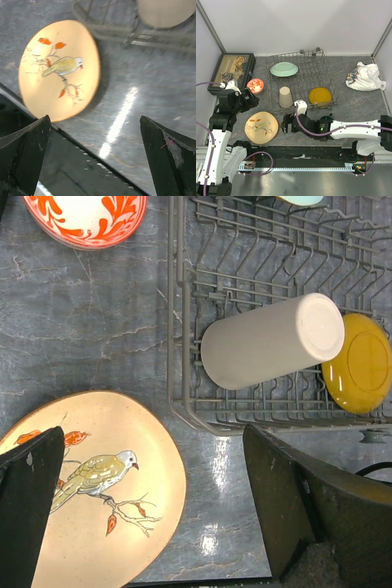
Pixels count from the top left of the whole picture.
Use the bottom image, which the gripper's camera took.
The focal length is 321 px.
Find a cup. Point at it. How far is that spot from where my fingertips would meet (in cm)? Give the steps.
Where the fingertips would meet: at (152, 433), depth ≈ 14.9 cm
Cup: at (270, 343), depth ≈ 28.9 cm
Ahead = object depth − fingertip depth = 28.9 − 14.9 = 14.0 cm
Right of the fingertips ≈ 10.5 cm
Down from the fingertips ≈ -6.4 cm
Straight-line distance = √(ahead² + right² + down²) = √(14.0² + 10.5² + (-6.4)²) = 18.6 cm
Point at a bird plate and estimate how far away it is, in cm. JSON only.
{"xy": [99, 482], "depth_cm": 33.2}
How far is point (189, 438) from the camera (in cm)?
38.4
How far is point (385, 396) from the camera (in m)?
0.485
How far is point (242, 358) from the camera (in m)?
0.321
